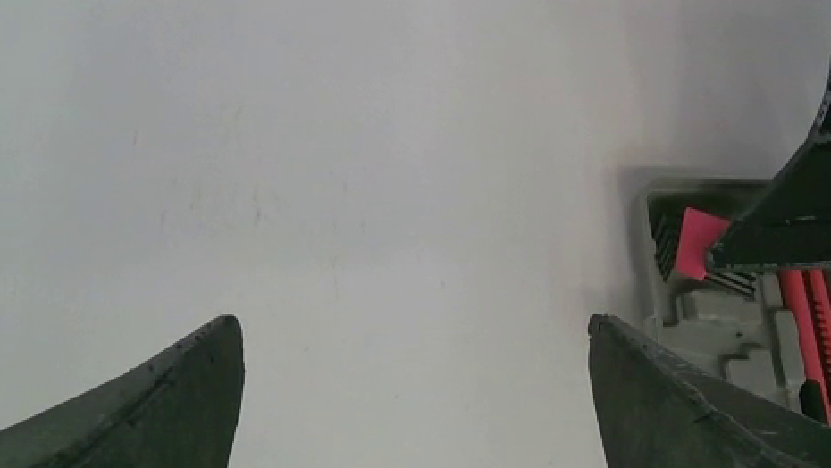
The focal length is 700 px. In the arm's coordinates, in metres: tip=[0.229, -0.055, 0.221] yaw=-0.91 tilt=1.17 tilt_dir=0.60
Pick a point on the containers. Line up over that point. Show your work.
Containers: pixel (742, 342)
Going straight down, the gripper lands at: (361, 404)
Offset right in the image ~ 0.208 m
Offset up in the image ~ 0.032 m
Image right, in the arm's axes = (cos(yaw), sin(yaw)) = (cos(-0.91), sin(-0.91)) = (0.614, -0.790)
Image up, in the arm's axes = (-sin(yaw), cos(yaw)) = (0.790, 0.614)
Move = offset right * image right + offset up * image up = 0.208 * (0.614, -0.790) + 0.032 * (0.790, 0.614) = (0.153, -0.145) m
Target = tip + move = (0.229, -0.055) + (0.153, -0.145) = (0.382, -0.200) m
Distance to move = sqrt(0.153**2 + (-0.145)**2) = 0.211 m
Lined up already (within 0.02 m)? 0.211 >= 0.02, so no
